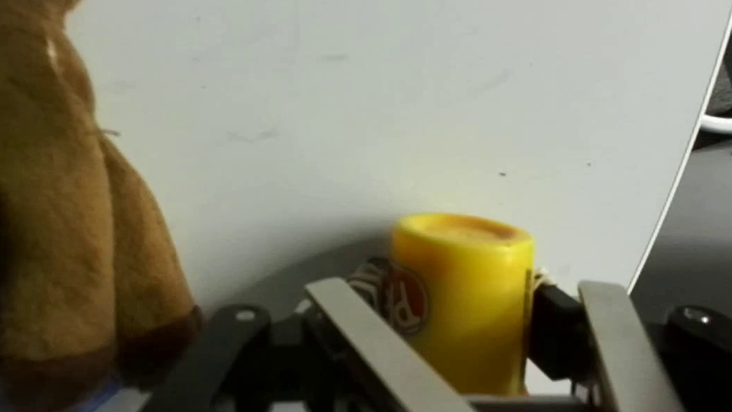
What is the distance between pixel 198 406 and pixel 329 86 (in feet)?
0.32

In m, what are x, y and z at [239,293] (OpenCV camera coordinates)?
(-0.043, 0.030, 0.172)

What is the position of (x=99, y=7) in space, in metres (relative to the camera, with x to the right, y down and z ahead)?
(-0.075, -0.056, 0.142)

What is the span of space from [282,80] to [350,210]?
4.5cm

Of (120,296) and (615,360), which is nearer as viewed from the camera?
(615,360)

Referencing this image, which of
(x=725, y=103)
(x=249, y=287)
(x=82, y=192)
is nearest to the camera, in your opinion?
(x=82, y=192)

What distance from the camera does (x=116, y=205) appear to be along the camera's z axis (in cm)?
12.9

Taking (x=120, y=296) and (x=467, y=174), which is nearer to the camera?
(x=120, y=296)

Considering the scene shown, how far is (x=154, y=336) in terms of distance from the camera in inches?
5.33

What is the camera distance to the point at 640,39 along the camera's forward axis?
15.4 centimetres

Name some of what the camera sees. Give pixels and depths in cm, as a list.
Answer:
- brown plush toy [36, 167]: 11.1 cm
- yellow container [466, 306]: 12.9 cm

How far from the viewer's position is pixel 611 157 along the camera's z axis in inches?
6.48

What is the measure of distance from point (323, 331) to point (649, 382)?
2.48 inches

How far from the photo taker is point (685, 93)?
0.16 meters

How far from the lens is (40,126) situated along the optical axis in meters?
0.11

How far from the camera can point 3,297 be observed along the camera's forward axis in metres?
0.12

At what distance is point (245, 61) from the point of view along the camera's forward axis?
0.15 metres
